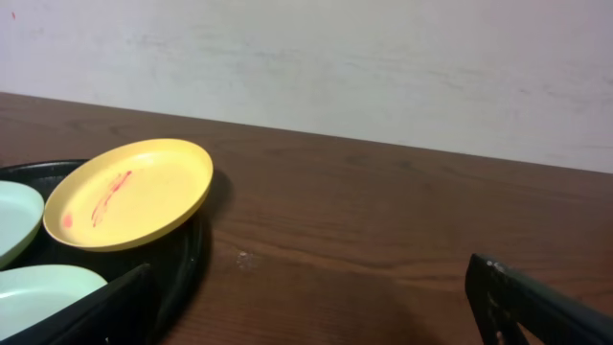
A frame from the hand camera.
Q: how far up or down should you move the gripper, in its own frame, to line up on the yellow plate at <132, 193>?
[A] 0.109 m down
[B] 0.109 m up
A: A
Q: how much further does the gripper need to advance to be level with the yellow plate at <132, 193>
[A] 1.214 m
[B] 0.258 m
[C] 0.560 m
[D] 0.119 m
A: B
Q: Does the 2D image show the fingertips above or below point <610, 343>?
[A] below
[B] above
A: B
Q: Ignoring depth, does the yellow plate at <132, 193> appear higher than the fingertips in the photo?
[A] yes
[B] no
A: A
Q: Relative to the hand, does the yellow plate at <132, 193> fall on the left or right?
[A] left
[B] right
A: A
